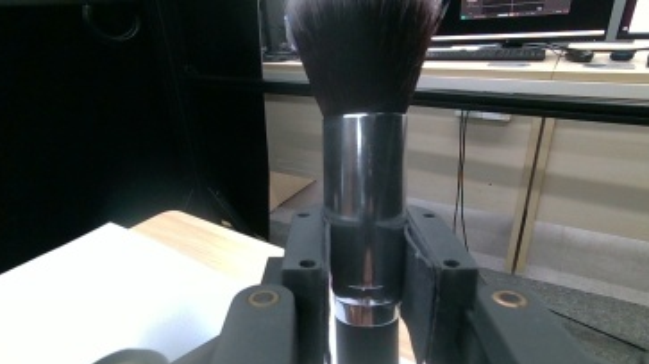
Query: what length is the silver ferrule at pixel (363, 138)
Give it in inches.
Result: About 2.0 inches, I think.
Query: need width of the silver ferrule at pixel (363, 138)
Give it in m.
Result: 0.019 meters
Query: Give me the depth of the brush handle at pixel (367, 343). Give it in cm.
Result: Somewhere near 9.9 centimeters.
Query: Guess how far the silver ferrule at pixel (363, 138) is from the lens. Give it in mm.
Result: It's roughly 89 millimeters from the lens.
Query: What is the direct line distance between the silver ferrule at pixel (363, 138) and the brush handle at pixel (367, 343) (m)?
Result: approx 0.052 meters
